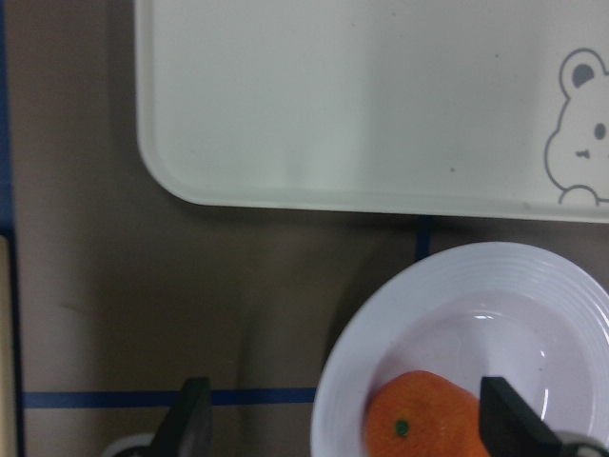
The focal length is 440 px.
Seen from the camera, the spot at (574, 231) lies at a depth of 30.3 cm.
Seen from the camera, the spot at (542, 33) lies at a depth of 27.9 cm.
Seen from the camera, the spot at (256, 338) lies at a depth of 27.4 cm.
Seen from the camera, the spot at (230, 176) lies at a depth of 25.6 cm.
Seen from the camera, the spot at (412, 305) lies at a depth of 25.8 cm.
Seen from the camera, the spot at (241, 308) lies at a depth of 27.0 cm.
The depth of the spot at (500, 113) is 28.1 cm.
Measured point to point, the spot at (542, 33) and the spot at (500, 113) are 5.8 cm apart.
